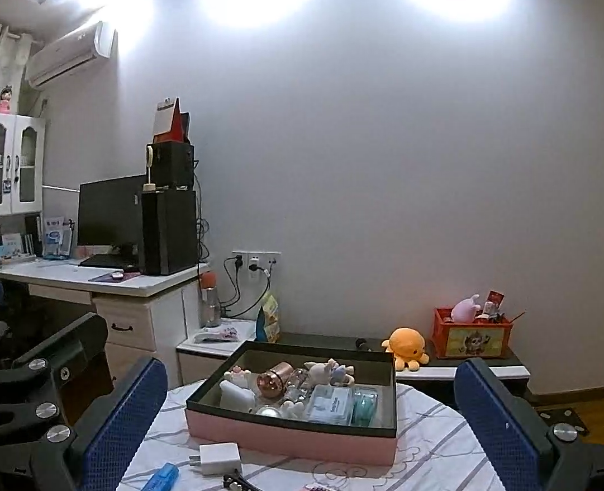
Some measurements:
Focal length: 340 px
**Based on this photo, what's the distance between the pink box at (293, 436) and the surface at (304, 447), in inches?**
0.8 inches or so.

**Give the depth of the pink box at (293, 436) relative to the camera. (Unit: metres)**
0.373 metres.

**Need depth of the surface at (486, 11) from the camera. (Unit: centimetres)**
It's roughly 125.9 centimetres from the lens.

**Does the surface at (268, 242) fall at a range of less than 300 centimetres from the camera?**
yep

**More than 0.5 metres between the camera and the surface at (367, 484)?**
nope

